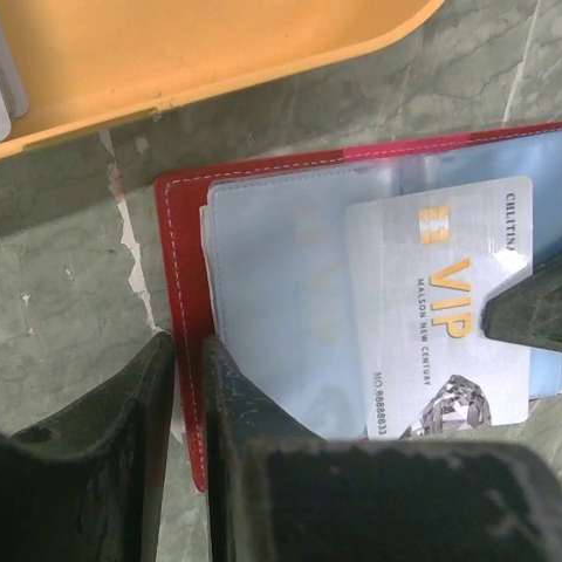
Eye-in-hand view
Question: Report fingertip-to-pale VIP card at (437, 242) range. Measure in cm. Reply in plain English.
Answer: The straight-line distance between the gripper tips and the pale VIP card at (437, 242) is 8.3 centimetres.

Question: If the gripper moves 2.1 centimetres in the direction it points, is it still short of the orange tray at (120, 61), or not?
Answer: yes

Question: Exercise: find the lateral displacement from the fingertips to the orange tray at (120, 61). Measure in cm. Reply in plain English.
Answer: To line the gripper up with the orange tray at (120, 61), it needs to move 1.6 centimetres to the left.

